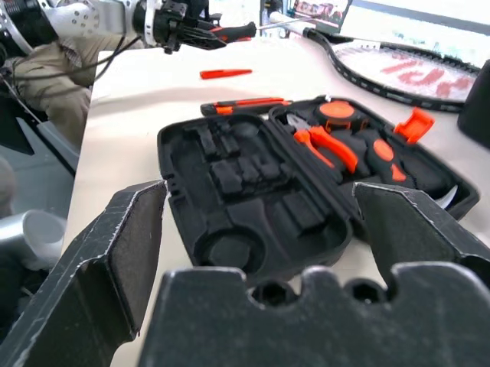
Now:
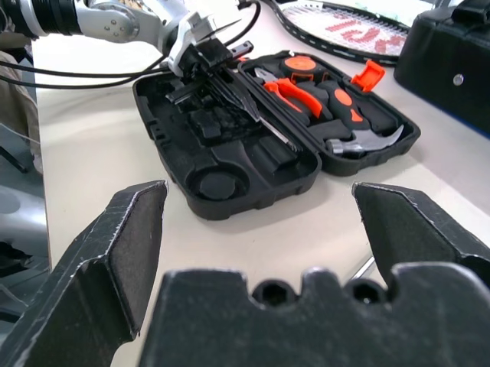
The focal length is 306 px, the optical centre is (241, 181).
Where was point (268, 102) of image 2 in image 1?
[296, 154]
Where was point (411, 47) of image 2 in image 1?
[479, 92]
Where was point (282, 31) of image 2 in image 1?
[334, 73]
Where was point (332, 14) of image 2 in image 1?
[390, 54]
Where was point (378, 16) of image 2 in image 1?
[443, 56]
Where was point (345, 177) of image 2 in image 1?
hidden
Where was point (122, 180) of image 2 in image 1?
hidden
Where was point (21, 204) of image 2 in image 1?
[62, 234]
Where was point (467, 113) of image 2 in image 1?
out of view
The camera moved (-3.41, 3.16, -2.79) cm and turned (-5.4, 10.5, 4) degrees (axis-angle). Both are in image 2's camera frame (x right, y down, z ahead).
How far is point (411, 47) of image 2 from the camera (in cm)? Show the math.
In image 1: (479, 92)
Lens distortion: small
Without the rotation = (479, 92) rotated by (5.4, -10.5, -4) degrees = (398, 58)
Shift in x = 398 - 411 = -13 px
Pixels from centre = 398 - 241 = 157 px
Depth = (focal length · move right - pixels from centre · move ahead) / shift = (306 · (-3.41) - 157 · (-2.79)) / (-13) = (-1043.46 - (-438.03)) / (-13) = -605.43 / (-13) = 46.6 cm
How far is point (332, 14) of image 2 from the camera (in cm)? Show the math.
In image 1: (390, 54)
Lens distortion: small
Without the rotation = (390, 54) rotated by (5.4, -10.5, -4) degrees = (321, 21)
Shift in x = 321 - 332 = -11 px
Pixels from centre = 321 - 241 = 80 px
Depth = (focal length · move right - pixels from centre · move ahead) / shift = (306 · (-3.41) - 80 · (-2.79)) / (-11) = (-1043.46 - (-223.2)) / (-11) = -820.26 / (-11) = 74.6 cm
